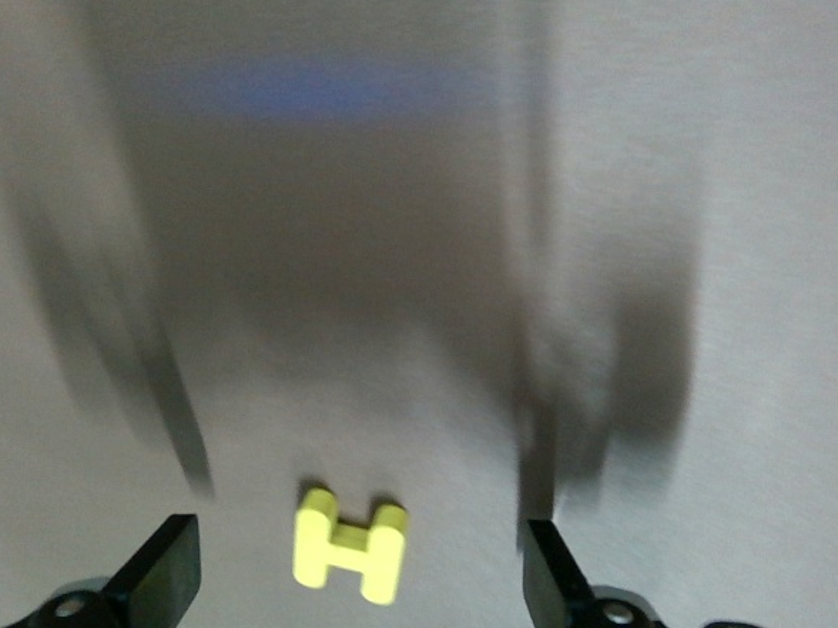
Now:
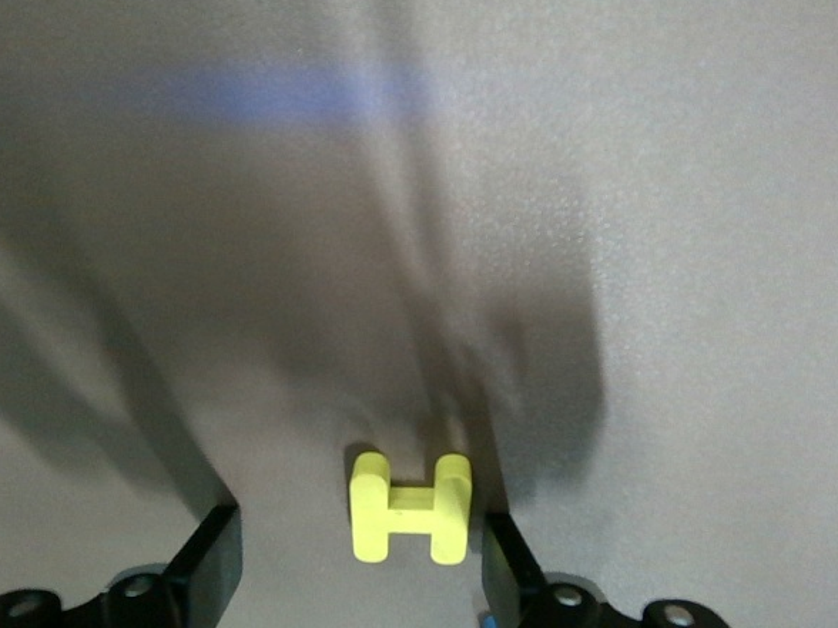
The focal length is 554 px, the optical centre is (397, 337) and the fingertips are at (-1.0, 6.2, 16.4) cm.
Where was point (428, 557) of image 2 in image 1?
[359, 593]
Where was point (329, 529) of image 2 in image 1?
[278, 549]
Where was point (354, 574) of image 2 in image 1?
[294, 595]
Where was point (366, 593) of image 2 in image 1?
[305, 613]
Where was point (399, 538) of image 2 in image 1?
[335, 571]
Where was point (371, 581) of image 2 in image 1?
[308, 604]
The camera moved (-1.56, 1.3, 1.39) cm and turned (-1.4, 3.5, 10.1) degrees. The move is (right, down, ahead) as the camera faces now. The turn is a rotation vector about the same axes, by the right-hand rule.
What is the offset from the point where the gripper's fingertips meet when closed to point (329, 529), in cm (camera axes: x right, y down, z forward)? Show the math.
In image 1: (278, 549)
Lens distortion: small
Without the rotation = (278, 549) rotated by (1.4, -3.5, -10.1) degrees = (282, 557)
Shift in x = 282 - 329 = -47 px
Pixels from centre = 282 - 397 = -115 px
Depth = (focal length × move right - pixels from centre × move ahead) / shift = (554 × (-1.56) - (-115) × 1.39) / (-47) = (-864.24 - (-159.85)) / (-47) = -704.39 / (-47) = 15.0 cm
Right of the camera = (x - centre x) × depth / focal length = (329 - 397) × 15.0 / 554 = -1.8 cm
Down from the camera = (y - centre y) × depth / focal length = (529 - 337) × 15.0 / 554 = 5.2 cm
From the fingertips = (right, down, depth) - fingertips = (-1.8, 5.2, 15.0) - (-1.0, 6.2, 16.4) = (-0.8, -1.0, -1.4) cm
Between the fingers? maybe
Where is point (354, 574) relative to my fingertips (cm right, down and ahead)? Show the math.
In image 1: (294, 595)
Lens distortion: small
Without the rotation = (294, 595) rotated by (1.4, -3.5, -10.1) degrees = (306, 598)
Shift in x = 306 - 354 = -48 px
Pixels from centre = 306 - 397 = -91 px
Depth = (focal length × move right - pixels from centre × move ahead) / shift = (554 × (-1.56) - (-91) × 1.39) / (-48) = (-864.24 - (-126.49)) / (-48) = -737.75 / (-48) = 15.4 cm
Right of the camera = (x - centre x) × depth / focal length = (354 - 397) × 15.4 / 554 = -1.2 cm
Down from the camera = (y - centre y) × depth / focal length = (574 - 337) × 15.4 / 554 = 6.6 cm
From the fingertips = (right, down, depth) - fingertips = (-1.2, 6.6, 15.4) - (-1.0, 6.2, 16.4) = (-0.2, 0.4, -1.0) cm
Between the fingers? yes
